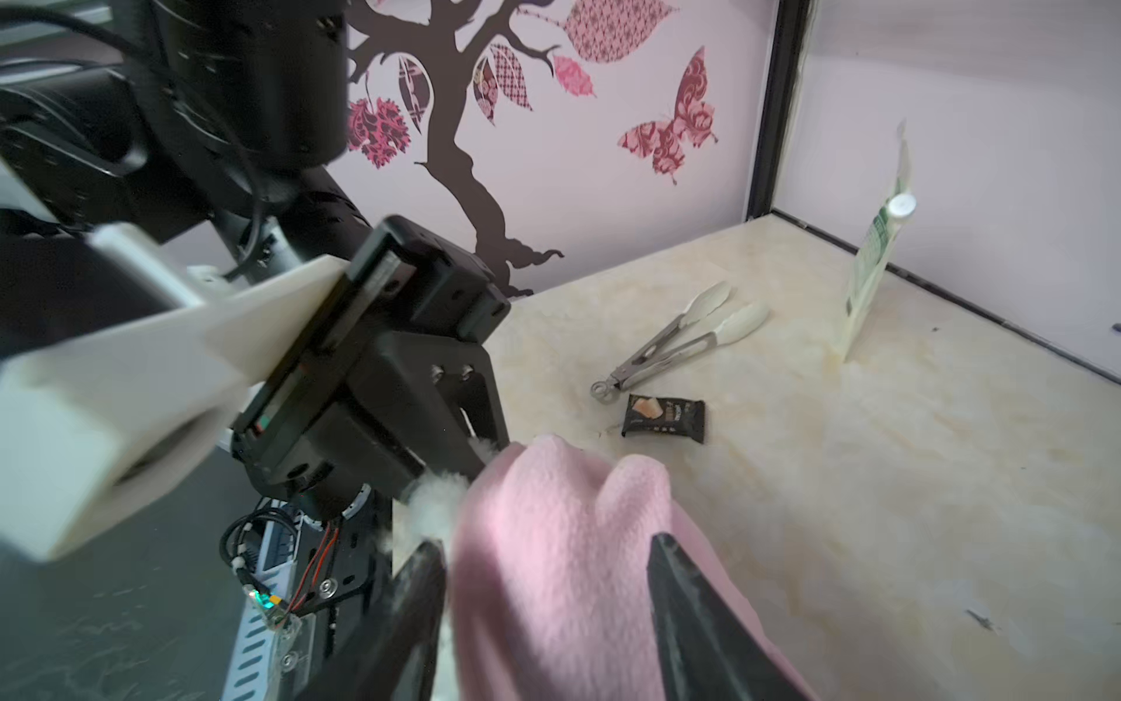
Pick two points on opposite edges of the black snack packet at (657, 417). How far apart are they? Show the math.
Physical size ~ 8.3 cm
Edges: (625, 415), (706, 422)
Size in the image = sqrt((706 - 625)**2 + (422 - 415)**2) = 81 px
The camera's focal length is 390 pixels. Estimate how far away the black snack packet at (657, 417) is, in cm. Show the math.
Depth = focal length * physical size / size in the image = 390 * 8.3 / 81 = 40.0 cm
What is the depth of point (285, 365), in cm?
13.9
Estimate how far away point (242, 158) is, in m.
0.150
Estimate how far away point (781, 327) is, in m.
0.505
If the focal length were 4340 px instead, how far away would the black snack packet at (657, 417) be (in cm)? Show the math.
Depth = focal length * physical size / size in the image = 4340 * 8.3 / 81 = 444.7 cm
